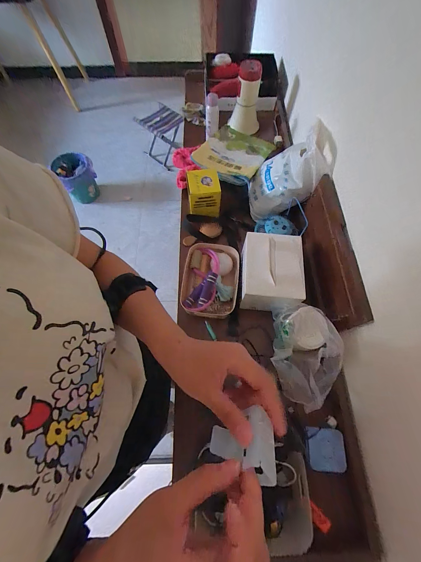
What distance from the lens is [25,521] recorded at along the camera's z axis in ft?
0.619

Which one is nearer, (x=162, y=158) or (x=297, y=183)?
(x=297, y=183)

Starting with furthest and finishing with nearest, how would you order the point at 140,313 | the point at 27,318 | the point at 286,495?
the point at 286,495, the point at 140,313, the point at 27,318

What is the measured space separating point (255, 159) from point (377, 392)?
754 mm

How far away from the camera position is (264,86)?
4.216ft

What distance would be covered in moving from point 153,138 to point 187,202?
149.4 centimetres

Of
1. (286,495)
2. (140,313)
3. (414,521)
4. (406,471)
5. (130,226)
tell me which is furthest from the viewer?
(130,226)

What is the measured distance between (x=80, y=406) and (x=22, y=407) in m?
0.055

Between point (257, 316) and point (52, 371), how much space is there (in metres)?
0.531

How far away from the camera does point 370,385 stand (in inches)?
21.00

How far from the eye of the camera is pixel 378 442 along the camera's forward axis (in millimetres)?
499

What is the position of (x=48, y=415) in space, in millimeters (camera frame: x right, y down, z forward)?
(-151, 125, 221)

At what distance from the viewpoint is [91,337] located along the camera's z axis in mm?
239

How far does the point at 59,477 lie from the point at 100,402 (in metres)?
0.068

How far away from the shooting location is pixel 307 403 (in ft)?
1.266

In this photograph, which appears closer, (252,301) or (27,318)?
(27,318)

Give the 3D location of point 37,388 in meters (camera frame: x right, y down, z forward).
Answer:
(-0.153, 0.095, 0.211)

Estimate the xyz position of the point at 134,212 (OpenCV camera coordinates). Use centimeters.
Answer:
(-58.7, -52.3, 183.3)

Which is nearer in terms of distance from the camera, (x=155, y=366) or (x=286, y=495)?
(x=155, y=366)

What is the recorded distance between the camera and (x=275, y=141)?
921 millimetres

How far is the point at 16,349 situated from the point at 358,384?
63.8cm

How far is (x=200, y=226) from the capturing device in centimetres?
75.0

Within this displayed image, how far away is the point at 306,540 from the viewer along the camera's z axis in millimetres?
432
